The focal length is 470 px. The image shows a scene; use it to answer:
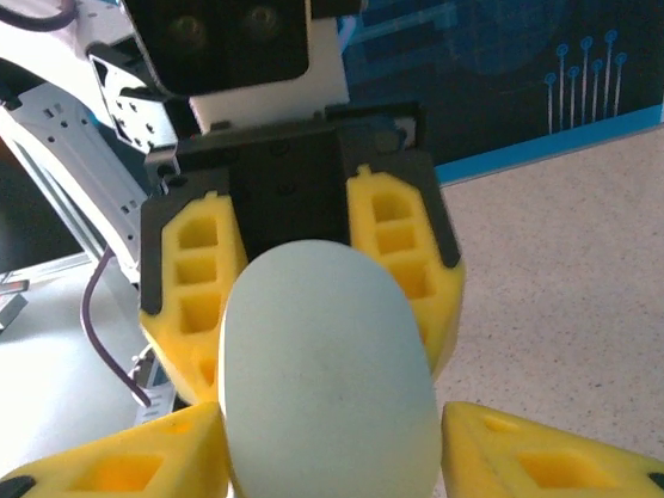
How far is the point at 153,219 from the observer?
0.429 feet

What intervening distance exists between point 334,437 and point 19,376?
72.7cm

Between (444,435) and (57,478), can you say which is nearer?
(57,478)

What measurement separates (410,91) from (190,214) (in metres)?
0.675

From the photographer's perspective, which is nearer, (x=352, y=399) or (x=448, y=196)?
(x=352, y=399)

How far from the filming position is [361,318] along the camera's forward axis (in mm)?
90

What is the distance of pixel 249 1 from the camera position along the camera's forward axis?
109 mm

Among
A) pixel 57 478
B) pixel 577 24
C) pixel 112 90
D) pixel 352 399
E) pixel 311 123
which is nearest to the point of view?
pixel 57 478

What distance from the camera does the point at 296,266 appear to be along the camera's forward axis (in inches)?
3.74

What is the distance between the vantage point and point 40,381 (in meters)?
0.624

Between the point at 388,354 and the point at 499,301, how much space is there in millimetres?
473

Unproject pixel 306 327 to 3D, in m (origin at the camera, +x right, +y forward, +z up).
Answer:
(-0.005, 0.088, -0.015)

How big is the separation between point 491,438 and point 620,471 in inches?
0.69

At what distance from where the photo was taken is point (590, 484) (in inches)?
2.63

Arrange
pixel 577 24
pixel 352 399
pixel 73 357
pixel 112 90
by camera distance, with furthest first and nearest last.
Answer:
pixel 577 24 → pixel 73 357 → pixel 112 90 → pixel 352 399

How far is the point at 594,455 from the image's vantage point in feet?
0.222

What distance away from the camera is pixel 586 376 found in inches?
16.72

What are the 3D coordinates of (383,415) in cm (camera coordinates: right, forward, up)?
(0.9, 8.2, -2.9)

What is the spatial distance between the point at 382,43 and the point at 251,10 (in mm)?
643

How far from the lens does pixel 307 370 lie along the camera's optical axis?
8.4 centimetres

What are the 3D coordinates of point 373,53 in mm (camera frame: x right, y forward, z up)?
(62, 702, 294)

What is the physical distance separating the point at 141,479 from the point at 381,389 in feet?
0.137

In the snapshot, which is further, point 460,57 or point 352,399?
point 460,57
